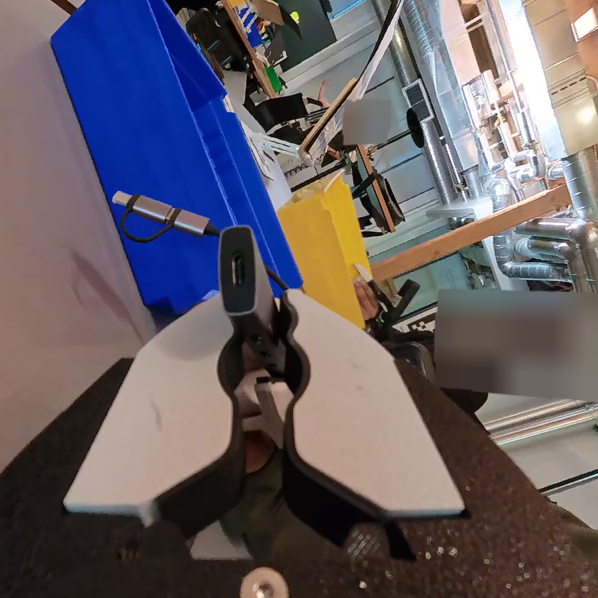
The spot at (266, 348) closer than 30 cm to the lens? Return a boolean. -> True
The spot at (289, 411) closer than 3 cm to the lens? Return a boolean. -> False
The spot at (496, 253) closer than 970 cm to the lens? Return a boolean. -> True
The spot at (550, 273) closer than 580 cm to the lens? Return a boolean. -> True
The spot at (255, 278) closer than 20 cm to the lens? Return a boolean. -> True
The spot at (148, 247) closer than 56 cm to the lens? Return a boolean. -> True
